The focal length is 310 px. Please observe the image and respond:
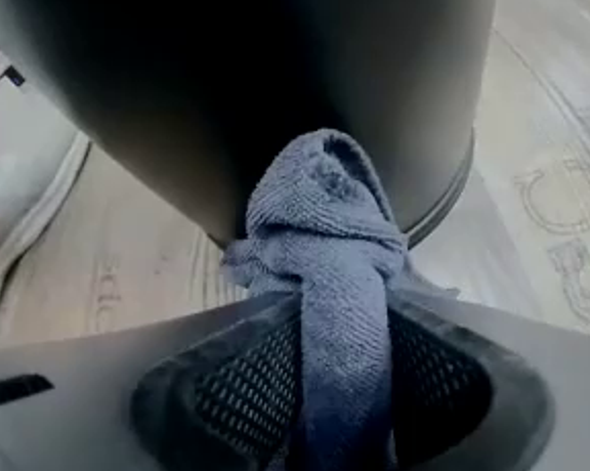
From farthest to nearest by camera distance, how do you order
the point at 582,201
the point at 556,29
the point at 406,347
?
the point at 556,29 → the point at 582,201 → the point at 406,347

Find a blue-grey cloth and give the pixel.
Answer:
(328, 236)

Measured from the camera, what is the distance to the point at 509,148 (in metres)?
0.173

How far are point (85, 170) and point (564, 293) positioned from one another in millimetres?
415

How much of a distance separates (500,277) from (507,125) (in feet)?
0.359

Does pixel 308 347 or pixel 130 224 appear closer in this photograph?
pixel 308 347

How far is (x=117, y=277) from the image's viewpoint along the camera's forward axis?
238 millimetres

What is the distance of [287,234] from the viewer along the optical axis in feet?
0.338

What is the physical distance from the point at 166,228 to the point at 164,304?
0.058 metres

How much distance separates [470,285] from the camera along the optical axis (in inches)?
6.20

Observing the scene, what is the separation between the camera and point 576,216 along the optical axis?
14.4 cm

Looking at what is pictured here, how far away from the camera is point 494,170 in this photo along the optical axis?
172 mm

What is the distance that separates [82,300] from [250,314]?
0.707 ft

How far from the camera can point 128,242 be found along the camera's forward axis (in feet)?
0.813

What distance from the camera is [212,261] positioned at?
0.218 meters

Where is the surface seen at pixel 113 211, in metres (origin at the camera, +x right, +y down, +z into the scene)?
(-0.161, -0.014, 0.267)

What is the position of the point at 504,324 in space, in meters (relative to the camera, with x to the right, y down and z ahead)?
(0.055, 0.027, 0.075)

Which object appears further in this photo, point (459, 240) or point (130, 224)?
point (130, 224)
